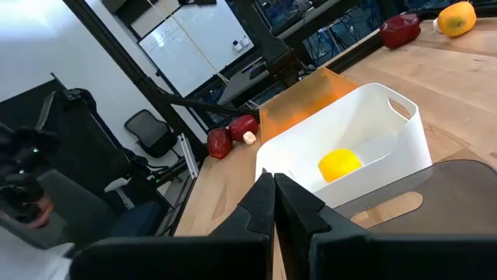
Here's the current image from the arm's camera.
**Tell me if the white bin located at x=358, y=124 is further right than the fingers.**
yes

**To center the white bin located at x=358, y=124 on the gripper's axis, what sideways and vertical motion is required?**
right by 0.144 m; down by 0.055 m

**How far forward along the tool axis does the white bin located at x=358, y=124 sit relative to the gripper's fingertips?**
approximately 0.267 m

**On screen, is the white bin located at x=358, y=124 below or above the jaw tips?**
above

